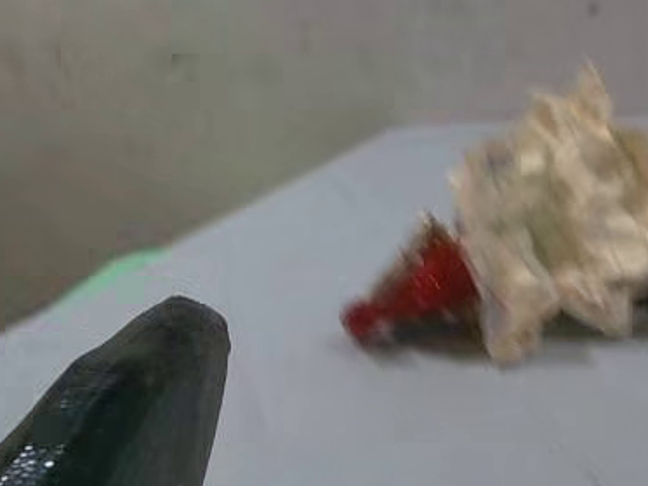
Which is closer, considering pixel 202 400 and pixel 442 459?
pixel 202 400

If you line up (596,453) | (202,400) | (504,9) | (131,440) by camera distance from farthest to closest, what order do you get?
(504,9) > (596,453) > (202,400) > (131,440)

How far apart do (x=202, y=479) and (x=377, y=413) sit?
0.685 feet

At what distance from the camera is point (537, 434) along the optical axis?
0.865 ft

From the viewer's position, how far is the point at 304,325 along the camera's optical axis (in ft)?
1.283

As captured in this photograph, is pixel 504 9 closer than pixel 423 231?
No

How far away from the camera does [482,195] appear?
1.109 ft

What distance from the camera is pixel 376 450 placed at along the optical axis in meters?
0.273

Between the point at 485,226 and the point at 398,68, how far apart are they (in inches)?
24.31

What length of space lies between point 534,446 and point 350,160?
580 mm

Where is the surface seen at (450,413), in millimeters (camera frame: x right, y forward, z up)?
(53, 287, -71)

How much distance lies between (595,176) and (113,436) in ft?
1.073

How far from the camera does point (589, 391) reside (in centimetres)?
28.5

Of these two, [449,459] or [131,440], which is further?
[449,459]

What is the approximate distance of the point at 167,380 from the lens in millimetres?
79

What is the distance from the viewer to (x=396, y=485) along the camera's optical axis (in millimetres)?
251

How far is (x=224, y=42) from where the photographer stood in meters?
0.996

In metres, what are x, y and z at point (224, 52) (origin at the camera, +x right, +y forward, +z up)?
(-0.133, 1.001, 0.258)

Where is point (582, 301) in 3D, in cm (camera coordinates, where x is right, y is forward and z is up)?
(11.9, 31.4, -2.7)

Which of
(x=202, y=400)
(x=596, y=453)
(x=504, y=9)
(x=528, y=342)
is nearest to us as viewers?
(x=202, y=400)

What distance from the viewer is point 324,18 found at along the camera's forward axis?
93.0 cm

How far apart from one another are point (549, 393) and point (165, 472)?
0.242 meters

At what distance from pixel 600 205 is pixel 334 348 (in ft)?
0.497
